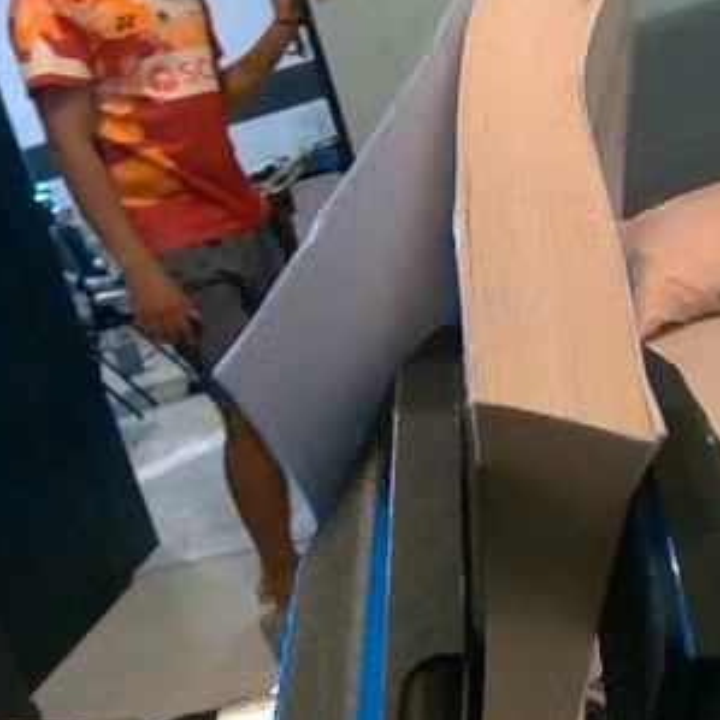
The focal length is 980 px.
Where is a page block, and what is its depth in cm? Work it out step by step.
Position in the image: (543, 203)
Opposite edges: (463, 327), (634, 323)
Size in pixels = √((634 - 463)² + (327 - 323)²) = 171 px
Physical size ≈ 1.4 cm
Depth = focal length · physical size / size in pixels = 980 · 1.4 / 171 = 8.0 cm
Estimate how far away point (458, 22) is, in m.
0.11
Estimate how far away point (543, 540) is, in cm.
7.7
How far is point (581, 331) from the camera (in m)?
0.08
